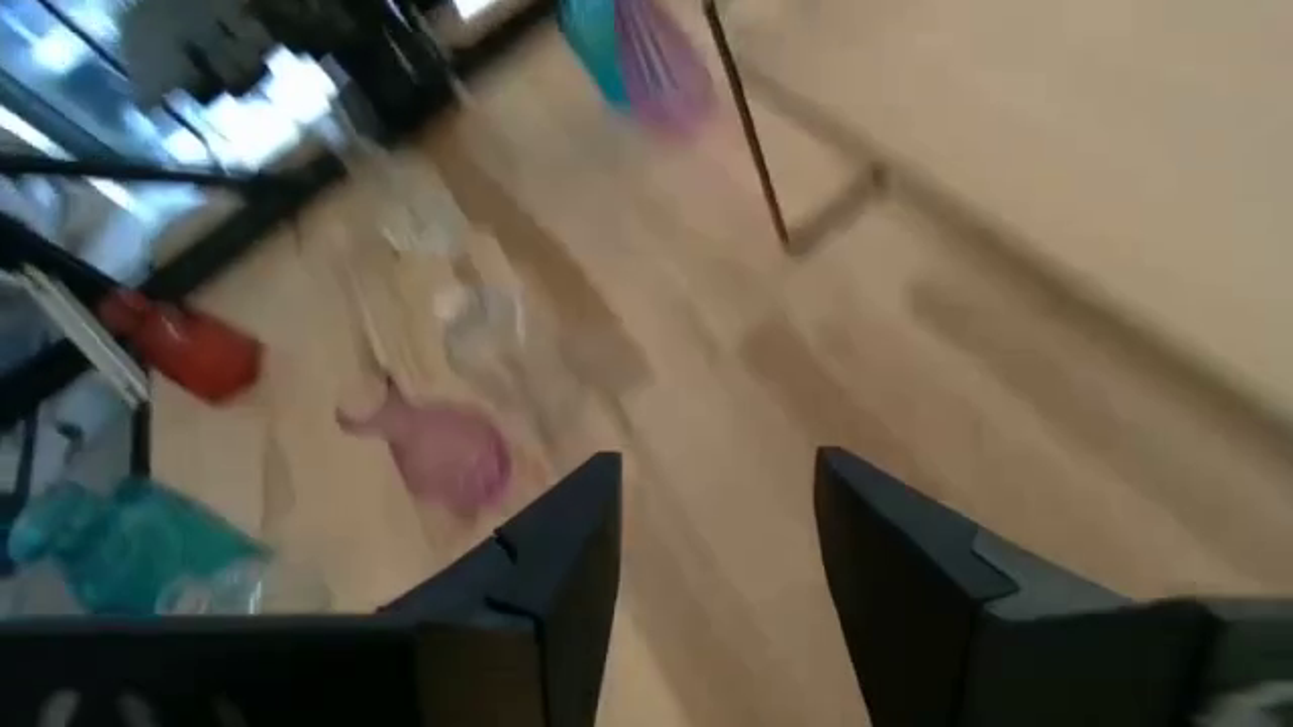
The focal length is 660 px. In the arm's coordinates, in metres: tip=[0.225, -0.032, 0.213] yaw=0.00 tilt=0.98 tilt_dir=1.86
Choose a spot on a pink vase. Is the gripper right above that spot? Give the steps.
Pink vase: at (447, 443)
Where the gripper would land: (886, 662)
Gap right in the image: about -0.211 m
Gap up in the image: about 0.116 m
Image right, in the arm's axes = (cos(yaw), sin(yaw)) = (cos(0.00), sin(0.00)) = (1.000, 0.000)
Image up, in the arm's axes = (-sin(yaw), cos(yaw)) = (0.000, 1.000)
Move = gap right * image right + gap up * image up = -0.211 * (1.000, 0.000) + 0.116 * (0.000, 1.000) = (-0.211, 0.116) m
Target = tip + move = (0.225, -0.032) + (-0.211, 0.116) = (0.014, 0.084) m
Distance to move = sqrt((-0.211)^2 + 0.116^2) = 0.241 m
Lined up (within 0.02 m)? 0.241 >= 0.02, so no
